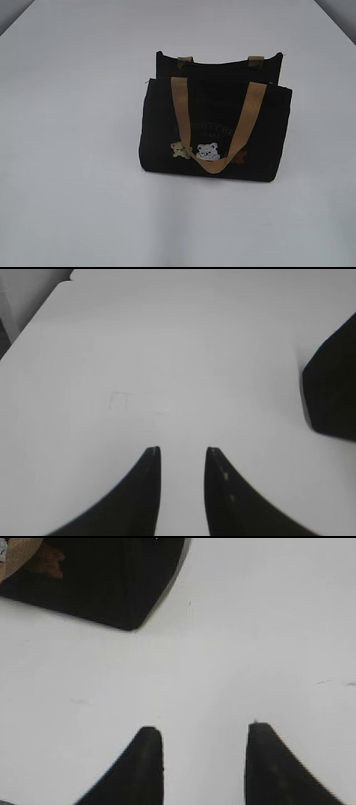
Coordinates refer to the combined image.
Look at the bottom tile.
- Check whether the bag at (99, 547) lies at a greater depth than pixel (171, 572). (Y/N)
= N.
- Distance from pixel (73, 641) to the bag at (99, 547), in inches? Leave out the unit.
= 3.8
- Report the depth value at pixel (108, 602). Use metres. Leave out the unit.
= 0.396
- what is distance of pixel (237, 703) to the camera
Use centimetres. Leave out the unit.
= 37.7
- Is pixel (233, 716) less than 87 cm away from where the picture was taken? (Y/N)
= Y.
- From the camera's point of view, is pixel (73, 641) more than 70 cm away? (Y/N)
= N.
